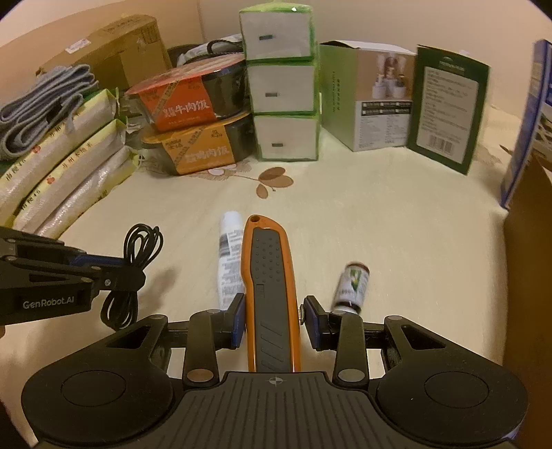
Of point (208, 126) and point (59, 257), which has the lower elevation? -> point (208, 126)
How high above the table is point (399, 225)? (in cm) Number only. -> 0.0
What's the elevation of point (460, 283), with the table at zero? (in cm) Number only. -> 0.0
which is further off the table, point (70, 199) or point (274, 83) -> point (274, 83)
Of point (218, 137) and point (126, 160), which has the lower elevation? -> point (126, 160)
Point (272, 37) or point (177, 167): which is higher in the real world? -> point (272, 37)
